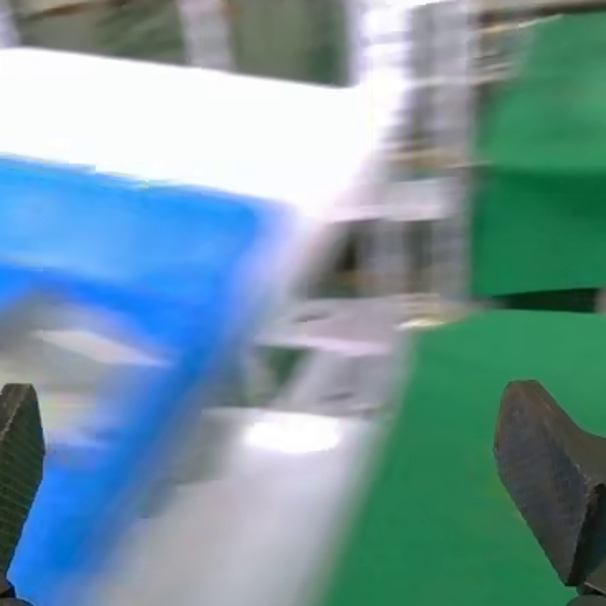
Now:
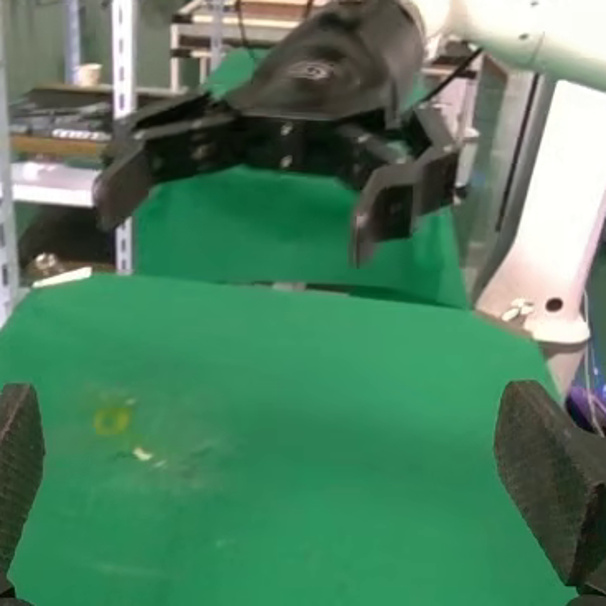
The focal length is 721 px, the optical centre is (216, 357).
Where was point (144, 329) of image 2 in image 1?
[564, 380]
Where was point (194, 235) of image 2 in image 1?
[531, 241]
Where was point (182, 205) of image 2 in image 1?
[516, 204]
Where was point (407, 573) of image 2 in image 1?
out of view
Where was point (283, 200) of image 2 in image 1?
out of view
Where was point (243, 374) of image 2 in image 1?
out of view
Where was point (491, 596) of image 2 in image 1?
out of view
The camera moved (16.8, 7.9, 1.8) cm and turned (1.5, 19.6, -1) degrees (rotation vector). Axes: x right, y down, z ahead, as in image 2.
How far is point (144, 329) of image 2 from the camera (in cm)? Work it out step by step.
In image 1: (564, 380)
Lens distortion: small
Without the rotation = (564, 380) rotated by (-1.5, -19.6, 1) degrees = (294, 400)
Parallax in x = 294 − 144 = 150 px
Pixels from centre = 294 − 216 = 78 px
Depth = (focal length × move right − pixels from centre × move ahead) / parallax = (721 × 16.8 − 78 × 1.8) / 150 = (12112.8 − 140.4) / 150 = 11972.4 / 150 = 79.8 cm
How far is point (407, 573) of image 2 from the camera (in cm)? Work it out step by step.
In image 1: out of view, so can't triangulate
Depth by eye ≈ 53.2 cm
